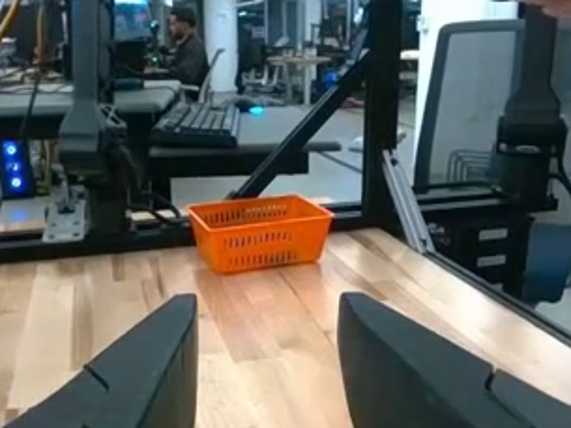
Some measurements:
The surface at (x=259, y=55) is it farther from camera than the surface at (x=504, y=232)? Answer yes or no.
yes
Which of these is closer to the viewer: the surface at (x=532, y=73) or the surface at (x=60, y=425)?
surface at (x=60, y=425)
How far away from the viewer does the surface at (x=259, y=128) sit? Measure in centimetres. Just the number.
126.2
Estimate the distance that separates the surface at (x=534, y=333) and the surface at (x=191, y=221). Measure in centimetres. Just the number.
37.7
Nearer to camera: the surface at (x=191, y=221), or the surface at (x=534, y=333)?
surface at (x=534, y=333)
